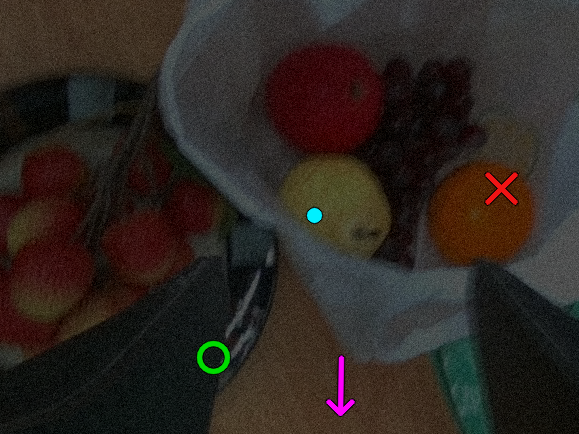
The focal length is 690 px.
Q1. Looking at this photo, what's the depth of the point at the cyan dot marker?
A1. About 420 millimetres

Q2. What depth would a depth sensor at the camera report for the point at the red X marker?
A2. About 488 millimetres

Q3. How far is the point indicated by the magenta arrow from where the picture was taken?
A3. About 505 millimetres

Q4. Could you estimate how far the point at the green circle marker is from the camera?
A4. About 138 millimetres

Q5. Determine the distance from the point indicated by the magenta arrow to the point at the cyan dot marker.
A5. About 168 millimetres

